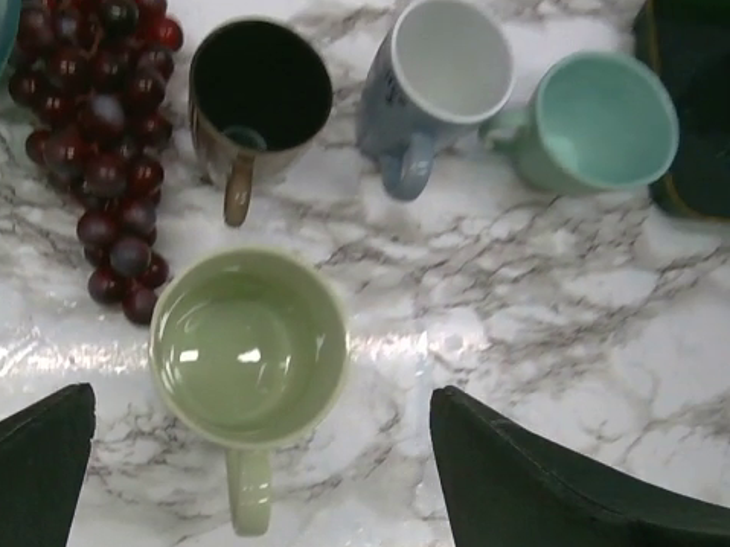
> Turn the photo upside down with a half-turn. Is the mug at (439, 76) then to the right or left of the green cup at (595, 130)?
right
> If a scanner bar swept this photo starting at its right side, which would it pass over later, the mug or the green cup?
the mug
